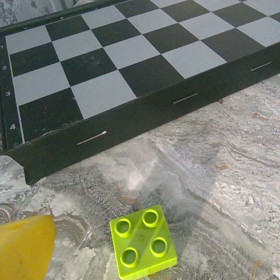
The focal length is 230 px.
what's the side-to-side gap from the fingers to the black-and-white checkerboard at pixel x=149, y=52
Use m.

About 0.016 m left.

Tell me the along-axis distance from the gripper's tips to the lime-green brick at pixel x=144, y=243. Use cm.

It's 1.9 cm.

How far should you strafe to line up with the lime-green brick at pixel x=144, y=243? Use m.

Just about 0.012 m left.

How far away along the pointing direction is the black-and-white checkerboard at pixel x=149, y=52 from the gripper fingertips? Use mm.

145 mm or so.

